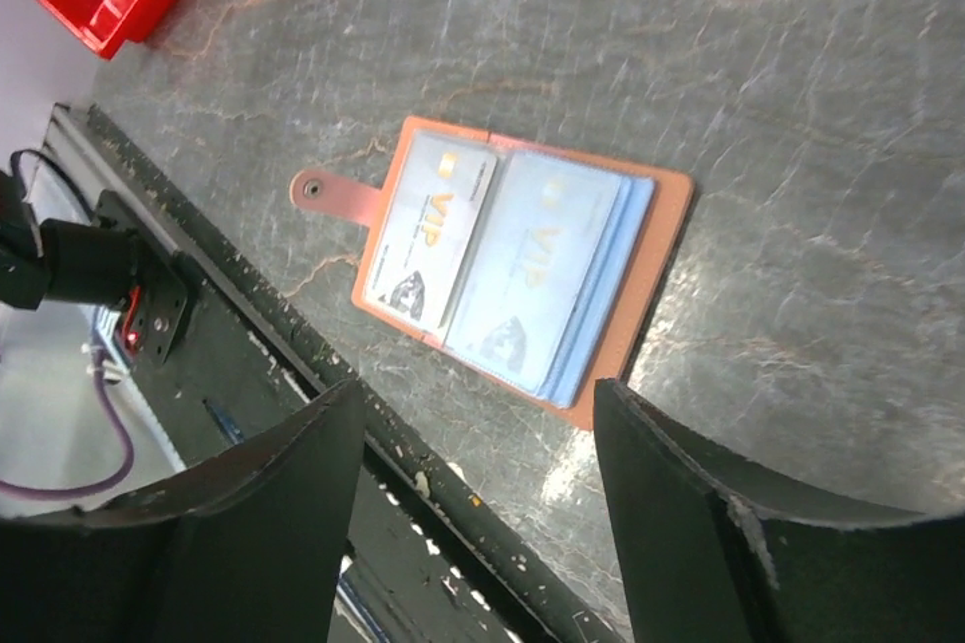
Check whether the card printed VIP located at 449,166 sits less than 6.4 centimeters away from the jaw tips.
no
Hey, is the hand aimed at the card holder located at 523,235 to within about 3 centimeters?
no
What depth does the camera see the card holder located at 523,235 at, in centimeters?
About 24.8 centimeters.
